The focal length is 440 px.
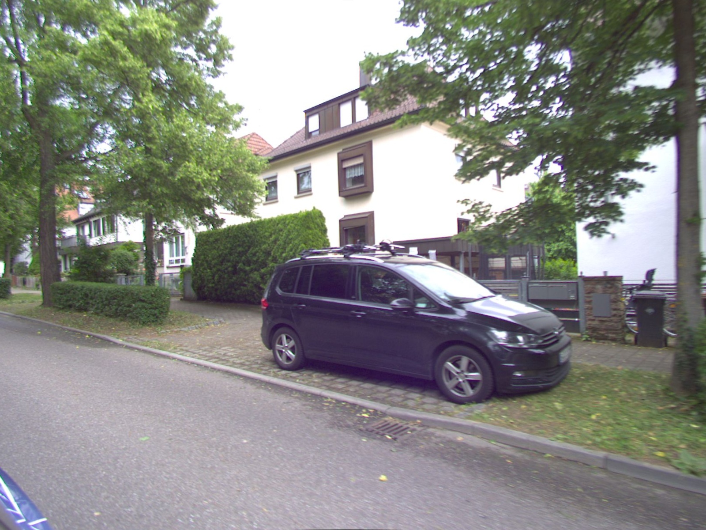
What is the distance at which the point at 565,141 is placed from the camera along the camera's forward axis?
13.3ft

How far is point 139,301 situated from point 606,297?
32.9ft

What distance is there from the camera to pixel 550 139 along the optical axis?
3.96m

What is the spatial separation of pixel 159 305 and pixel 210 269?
5.93 metres

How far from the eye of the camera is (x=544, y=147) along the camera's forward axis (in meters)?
4.17

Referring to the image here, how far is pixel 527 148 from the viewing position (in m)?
4.31

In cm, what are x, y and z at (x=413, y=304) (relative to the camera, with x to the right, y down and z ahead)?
(70, 44, 507)

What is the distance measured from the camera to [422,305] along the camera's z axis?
5074 mm

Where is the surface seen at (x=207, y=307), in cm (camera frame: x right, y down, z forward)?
(-525, 148, 1581)

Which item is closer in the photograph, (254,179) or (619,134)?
(619,134)

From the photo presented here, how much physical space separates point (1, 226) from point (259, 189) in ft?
58.8

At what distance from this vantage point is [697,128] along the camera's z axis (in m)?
3.99

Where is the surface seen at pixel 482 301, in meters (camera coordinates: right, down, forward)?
(1.55, 0.42, 5.27)

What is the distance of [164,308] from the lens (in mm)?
10760

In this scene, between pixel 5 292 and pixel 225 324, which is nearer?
pixel 225 324

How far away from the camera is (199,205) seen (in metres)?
13.1

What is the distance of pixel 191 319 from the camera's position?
12.2 meters

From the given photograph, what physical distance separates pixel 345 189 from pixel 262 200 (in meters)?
7.62

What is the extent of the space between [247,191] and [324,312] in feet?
22.4

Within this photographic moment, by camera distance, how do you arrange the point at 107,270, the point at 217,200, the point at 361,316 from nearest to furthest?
the point at 361,316 < the point at 217,200 < the point at 107,270

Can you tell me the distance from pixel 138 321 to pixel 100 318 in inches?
103

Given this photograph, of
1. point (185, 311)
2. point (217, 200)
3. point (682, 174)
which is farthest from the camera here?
point (185, 311)

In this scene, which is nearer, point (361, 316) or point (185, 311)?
point (361, 316)
